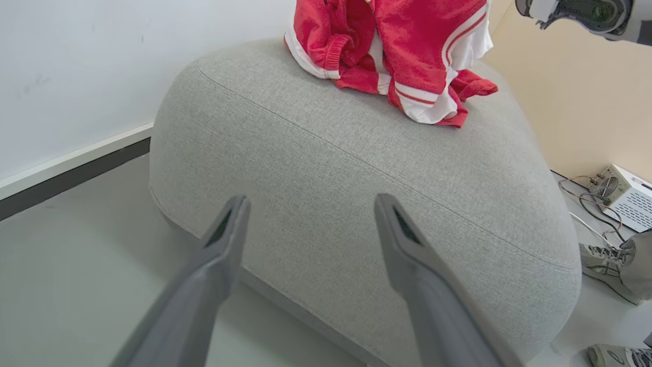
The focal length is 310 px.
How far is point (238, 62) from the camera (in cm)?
38.9
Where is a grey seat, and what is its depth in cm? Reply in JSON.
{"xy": [469, 191], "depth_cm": 32.6}
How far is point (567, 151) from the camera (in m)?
1.401
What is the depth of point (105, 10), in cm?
46.3
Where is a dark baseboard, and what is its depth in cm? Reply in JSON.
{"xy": [25, 197], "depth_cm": 49.5}
